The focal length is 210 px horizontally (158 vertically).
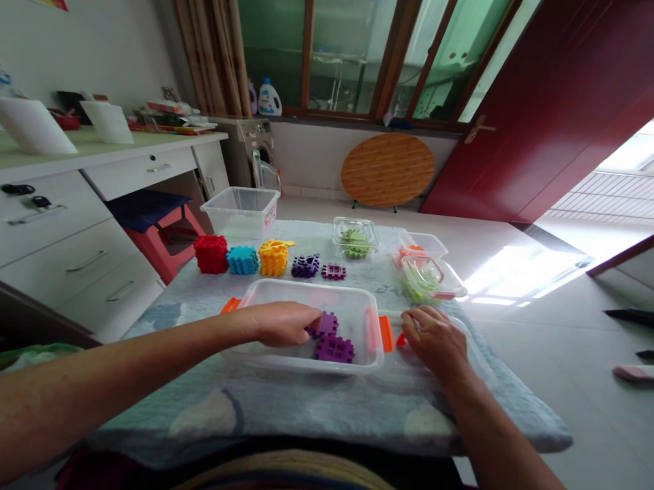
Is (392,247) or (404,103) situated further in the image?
(404,103)

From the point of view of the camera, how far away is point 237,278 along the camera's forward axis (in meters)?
0.46

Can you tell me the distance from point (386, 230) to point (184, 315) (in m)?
0.63

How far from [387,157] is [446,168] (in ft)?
1.90

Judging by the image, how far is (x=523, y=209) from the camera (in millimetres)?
2386

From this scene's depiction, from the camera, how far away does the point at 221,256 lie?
43.5cm

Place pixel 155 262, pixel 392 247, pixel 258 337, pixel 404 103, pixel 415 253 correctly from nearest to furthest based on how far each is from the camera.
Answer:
pixel 258 337 < pixel 415 253 < pixel 392 247 < pixel 155 262 < pixel 404 103

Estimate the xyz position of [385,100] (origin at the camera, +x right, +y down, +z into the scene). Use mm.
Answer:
(456, -1510, 1644)

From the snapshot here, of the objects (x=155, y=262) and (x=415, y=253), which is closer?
(x=415, y=253)

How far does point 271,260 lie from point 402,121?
2110 mm

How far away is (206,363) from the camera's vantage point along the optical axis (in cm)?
30.4

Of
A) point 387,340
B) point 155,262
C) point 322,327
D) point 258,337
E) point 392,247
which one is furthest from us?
point 155,262

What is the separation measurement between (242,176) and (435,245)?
130.9 centimetres

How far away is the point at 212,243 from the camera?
0.41 metres

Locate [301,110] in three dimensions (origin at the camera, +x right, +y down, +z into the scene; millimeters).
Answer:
(-211, -1508, 1736)

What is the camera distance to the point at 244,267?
44.4cm

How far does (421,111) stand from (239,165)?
1.72 meters

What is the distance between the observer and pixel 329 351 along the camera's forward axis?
0.31m

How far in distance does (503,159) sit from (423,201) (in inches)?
28.61

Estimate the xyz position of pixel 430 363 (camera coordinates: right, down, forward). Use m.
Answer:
(0.143, 0.219, 0.302)

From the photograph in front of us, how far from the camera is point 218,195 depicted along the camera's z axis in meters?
0.59

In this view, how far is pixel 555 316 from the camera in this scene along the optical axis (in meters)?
1.36
